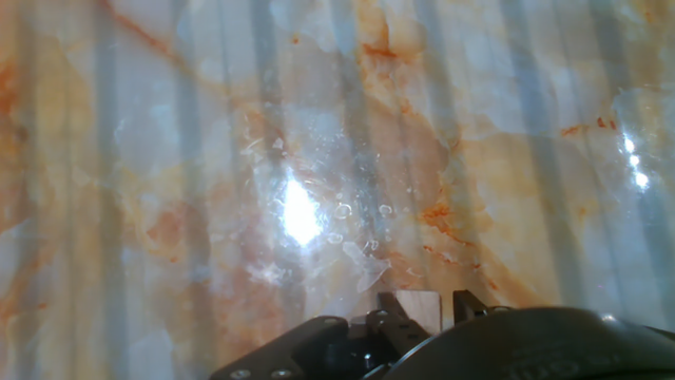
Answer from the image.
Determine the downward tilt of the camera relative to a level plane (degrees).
79°
